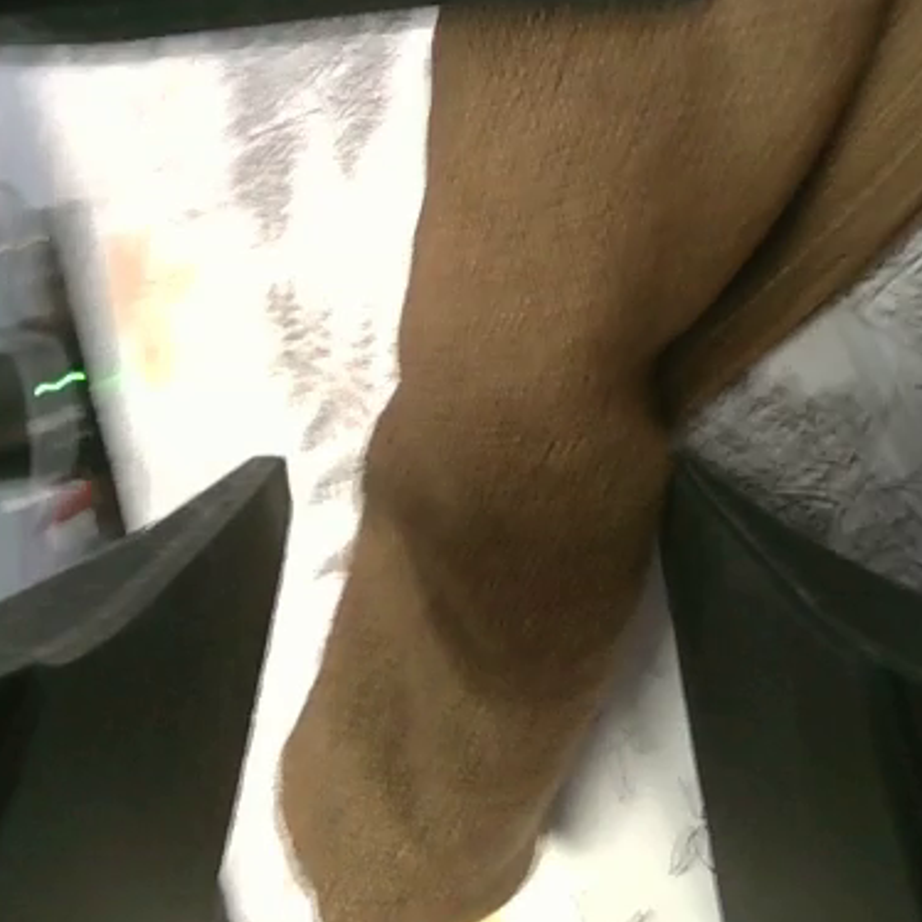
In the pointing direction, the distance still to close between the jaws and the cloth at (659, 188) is 0.7 cm.
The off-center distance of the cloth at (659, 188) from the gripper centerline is 2.2 cm right.
